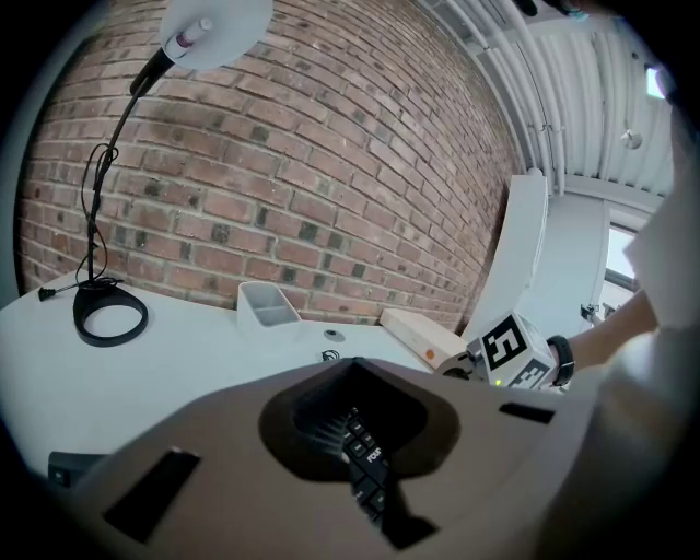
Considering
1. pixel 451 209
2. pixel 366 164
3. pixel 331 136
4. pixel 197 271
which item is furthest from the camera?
pixel 451 209

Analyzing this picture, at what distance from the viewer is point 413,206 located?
20.40 inches

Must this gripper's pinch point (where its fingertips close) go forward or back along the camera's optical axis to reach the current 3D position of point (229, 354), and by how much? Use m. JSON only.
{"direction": "forward", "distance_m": 0.106}

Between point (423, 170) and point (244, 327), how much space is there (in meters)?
0.694

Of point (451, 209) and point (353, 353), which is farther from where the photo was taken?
point (451, 209)

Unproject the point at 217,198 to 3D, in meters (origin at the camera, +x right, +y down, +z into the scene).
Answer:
(-0.281, -0.166, 0.271)

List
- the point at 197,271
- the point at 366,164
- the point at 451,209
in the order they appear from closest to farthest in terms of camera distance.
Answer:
1. the point at 197,271
2. the point at 366,164
3. the point at 451,209

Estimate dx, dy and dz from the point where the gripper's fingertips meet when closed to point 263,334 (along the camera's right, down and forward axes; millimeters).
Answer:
(-153, 41, 136)

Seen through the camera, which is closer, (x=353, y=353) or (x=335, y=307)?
(x=353, y=353)

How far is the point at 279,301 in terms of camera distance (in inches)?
13.89

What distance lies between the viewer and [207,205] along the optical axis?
10.42 inches

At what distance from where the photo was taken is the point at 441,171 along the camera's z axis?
1.742ft

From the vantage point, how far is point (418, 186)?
19.73 inches

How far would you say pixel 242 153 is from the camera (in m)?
0.264

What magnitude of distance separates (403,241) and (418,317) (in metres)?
0.312

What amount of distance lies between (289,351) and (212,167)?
0.411m

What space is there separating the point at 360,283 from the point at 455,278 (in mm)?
603

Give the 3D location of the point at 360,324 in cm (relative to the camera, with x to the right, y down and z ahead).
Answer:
(3.4, 16.6, 56.3)

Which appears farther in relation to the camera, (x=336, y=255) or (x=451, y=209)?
(x=451, y=209)

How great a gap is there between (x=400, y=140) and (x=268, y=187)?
1.389ft

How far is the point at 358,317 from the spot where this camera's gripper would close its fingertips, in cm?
44.6

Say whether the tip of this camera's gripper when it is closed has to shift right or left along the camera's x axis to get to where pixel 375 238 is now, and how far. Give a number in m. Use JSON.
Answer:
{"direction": "right", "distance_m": 0.068}

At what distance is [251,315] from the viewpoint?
25.6 cm

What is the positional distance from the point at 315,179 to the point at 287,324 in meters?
0.329

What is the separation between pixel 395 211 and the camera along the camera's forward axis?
0.490 m

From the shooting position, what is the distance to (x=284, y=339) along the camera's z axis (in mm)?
287

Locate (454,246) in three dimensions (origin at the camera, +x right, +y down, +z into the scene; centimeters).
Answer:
(49.7, -14.6, 70.6)
